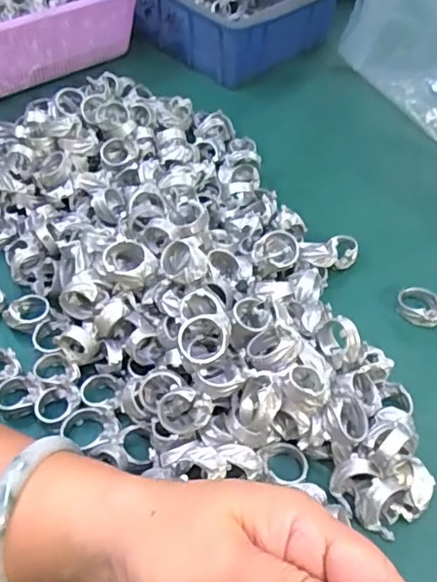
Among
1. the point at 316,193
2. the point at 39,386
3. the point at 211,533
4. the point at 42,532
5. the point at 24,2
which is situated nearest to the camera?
the point at 211,533

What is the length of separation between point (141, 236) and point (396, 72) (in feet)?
1.196

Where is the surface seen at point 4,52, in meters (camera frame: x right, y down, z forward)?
(-0.206, -0.230, 0.542)

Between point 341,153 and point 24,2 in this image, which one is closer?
point 341,153

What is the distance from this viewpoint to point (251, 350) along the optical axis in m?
0.310

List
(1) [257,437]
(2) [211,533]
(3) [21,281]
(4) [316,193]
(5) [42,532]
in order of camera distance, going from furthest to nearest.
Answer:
(4) [316,193], (3) [21,281], (1) [257,437], (5) [42,532], (2) [211,533]

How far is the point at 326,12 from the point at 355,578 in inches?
22.85

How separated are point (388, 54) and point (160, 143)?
0.271 metres

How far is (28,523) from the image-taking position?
21.9 cm

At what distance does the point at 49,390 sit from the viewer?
32.8 centimetres

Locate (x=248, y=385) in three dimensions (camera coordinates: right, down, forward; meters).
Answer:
(0.016, 0.052, 0.304)

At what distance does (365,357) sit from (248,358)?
2.72 inches

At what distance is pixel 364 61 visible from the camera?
57.1cm

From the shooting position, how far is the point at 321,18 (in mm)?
599

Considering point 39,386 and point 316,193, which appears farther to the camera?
point 316,193

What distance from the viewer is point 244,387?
1.000ft

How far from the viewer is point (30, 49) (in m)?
0.533

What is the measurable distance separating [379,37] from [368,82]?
0.048 meters

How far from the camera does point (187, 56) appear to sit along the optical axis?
57.7 cm

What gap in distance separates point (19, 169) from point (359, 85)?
35.9cm

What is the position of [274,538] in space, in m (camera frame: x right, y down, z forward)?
(0.020, 0.087, 0.196)

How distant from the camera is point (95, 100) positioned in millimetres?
447
